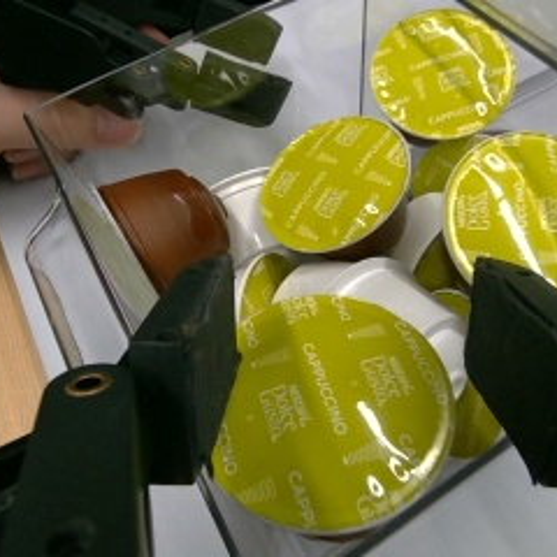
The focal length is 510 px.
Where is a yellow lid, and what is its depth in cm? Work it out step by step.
Pixel: (442, 70)
Endpoints: (370, 74), (514, 74)
Size in the image = 514 - 370 = 144 px
Physical size: about 5.2 cm
Distance = focal length * physical size / size in the image = 510 * 5.2 / 144 = 18.4 cm
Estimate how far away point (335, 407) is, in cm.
10.1
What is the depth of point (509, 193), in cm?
13.5
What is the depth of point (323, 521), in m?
0.090
